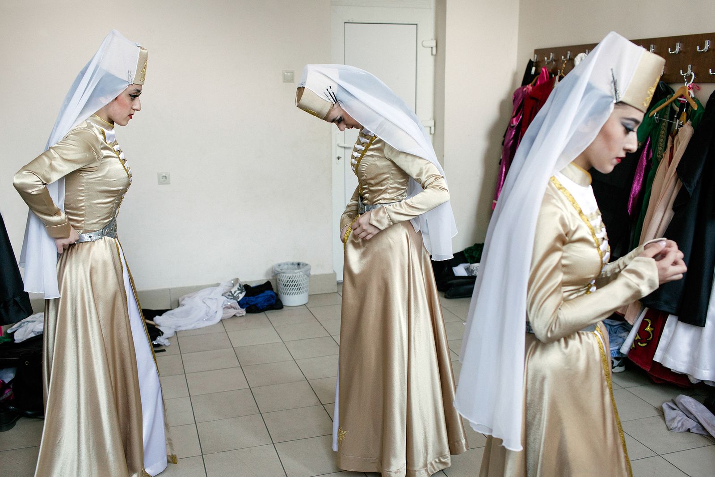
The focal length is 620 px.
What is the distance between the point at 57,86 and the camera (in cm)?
416

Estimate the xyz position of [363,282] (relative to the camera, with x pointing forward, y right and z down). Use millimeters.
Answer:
(2449, 24, 173)

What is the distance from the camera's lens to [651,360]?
3.34 meters

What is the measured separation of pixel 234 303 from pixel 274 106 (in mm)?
1515

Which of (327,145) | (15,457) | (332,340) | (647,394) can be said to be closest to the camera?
(15,457)

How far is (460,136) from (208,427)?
124 inches

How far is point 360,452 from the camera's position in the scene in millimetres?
2535

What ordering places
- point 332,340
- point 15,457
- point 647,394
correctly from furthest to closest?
point 332,340 → point 647,394 → point 15,457

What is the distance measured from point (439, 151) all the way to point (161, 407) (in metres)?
3.27

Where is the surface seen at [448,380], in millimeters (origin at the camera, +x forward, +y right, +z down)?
(2502, 369, 574)

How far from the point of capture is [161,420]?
105 inches

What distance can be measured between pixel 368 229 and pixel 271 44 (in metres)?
2.73

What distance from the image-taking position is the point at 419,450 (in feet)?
8.04

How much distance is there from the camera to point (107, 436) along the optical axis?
7.83ft

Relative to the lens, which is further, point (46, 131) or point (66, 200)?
point (46, 131)

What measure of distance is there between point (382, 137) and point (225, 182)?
2.60 m

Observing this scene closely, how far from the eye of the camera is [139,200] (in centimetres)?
448

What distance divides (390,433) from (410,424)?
0.28 ft

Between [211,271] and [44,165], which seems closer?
[44,165]

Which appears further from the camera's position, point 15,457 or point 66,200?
point 15,457

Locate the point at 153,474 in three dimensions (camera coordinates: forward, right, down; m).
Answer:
(2.61, -0.86, 0.99)

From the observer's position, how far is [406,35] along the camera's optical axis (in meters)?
4.99

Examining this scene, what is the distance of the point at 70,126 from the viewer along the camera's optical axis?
7.46ft
